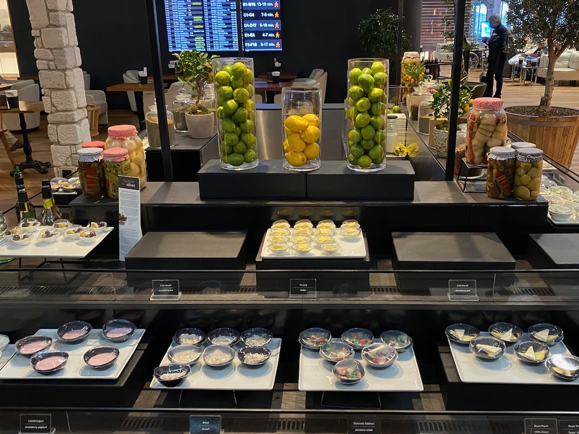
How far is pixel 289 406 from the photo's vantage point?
5.49ft

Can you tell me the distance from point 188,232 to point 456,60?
4.10ft

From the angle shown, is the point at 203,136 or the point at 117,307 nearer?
the point at 117,307

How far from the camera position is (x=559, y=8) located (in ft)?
16.1

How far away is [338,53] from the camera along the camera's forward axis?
9310 millimetres

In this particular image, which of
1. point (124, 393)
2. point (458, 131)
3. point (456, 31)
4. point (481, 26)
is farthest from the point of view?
point (481, 26)

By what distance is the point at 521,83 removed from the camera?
13842 mm

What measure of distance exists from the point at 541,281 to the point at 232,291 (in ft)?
3.43

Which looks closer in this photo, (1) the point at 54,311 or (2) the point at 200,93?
(1) the point at 54,311

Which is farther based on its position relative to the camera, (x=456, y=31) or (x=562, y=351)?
(x=456, y=31)

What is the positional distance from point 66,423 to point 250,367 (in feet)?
1.82

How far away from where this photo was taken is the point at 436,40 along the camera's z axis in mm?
18233

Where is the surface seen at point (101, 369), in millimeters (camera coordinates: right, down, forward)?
(-585, 477, 1700)

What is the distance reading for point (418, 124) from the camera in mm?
3151

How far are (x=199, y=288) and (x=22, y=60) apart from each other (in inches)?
392

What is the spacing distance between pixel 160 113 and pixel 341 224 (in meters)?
0.91

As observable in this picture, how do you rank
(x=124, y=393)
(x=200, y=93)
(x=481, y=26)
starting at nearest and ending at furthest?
(x=124, y=393) → (x=200, y=93) → (x=481, y=26)

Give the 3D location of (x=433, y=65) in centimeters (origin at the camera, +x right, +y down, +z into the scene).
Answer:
(268, -284, 976)

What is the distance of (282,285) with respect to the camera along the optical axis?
1777 millimetres

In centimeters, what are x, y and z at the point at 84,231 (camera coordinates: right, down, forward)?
(-78, 5, 208)

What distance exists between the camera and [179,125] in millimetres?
3119

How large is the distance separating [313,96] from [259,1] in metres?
7.79

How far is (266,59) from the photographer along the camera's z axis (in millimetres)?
9548
